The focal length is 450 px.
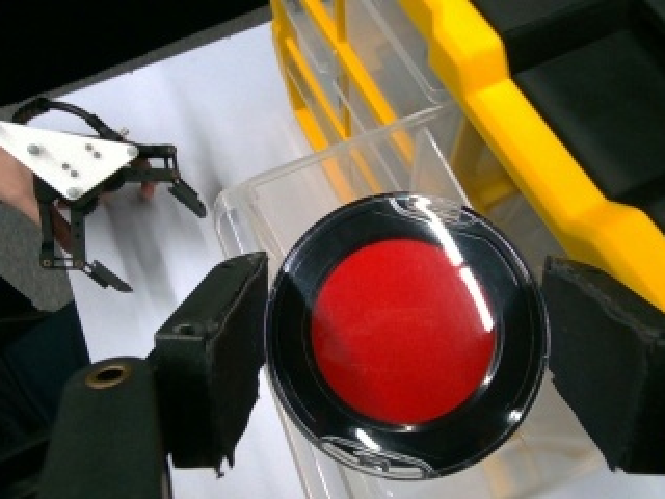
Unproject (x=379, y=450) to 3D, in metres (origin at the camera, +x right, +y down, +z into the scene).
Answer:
(0.008, 0.034, 0.077)

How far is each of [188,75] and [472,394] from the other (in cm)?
57.1

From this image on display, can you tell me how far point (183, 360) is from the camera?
65mm

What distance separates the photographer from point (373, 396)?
0.08m

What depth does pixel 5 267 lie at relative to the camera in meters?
1.25

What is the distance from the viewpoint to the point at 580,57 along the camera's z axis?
163 millimetres

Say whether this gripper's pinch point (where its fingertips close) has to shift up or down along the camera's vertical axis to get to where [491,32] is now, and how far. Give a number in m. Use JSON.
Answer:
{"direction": "up", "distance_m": 0.084}

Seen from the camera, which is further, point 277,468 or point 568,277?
point 277,468

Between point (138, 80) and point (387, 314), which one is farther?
point (138, 80)

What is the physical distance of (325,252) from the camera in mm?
85

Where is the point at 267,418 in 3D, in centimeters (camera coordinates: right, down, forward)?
(-5.7, 15.1, 40.5)

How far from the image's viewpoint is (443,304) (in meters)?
0.08

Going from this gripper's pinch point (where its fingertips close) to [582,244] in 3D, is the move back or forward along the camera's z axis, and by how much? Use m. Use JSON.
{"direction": "forward", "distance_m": 0.022}

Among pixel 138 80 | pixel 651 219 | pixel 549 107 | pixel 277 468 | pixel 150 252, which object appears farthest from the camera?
pixel 138 80

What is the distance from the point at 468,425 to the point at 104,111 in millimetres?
585

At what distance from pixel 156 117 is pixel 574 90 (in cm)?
48.9

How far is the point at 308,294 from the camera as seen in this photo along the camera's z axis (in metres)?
0.08

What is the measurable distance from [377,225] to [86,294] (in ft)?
1.50

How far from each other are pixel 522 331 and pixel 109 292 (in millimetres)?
462

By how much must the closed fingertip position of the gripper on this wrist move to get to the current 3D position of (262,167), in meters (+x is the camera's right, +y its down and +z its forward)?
(-0.091, -0.097, 0.391)

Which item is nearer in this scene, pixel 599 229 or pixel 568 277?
pixel 568 277

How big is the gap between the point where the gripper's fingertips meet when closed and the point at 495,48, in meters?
0.10

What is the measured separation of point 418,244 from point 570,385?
40mm

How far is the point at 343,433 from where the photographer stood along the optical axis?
0.08 m

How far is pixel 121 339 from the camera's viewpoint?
44.5 cm

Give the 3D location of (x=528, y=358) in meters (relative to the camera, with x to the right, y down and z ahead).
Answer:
(0.035, 0.019, 0.078)

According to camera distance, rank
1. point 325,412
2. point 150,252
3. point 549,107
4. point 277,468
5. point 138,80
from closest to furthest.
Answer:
point 325,412, point 549,107, point 277,468, point 150,252, point 138,80
